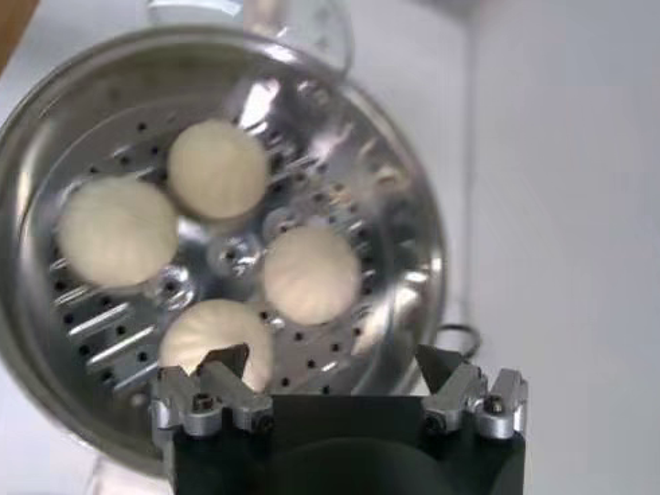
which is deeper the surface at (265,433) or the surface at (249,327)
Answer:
The surface at (249,327)
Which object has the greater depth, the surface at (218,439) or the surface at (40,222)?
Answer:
The surface at (40,222)
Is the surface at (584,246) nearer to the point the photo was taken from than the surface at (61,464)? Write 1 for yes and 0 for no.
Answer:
0
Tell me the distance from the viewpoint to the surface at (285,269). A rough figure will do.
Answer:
317 mm
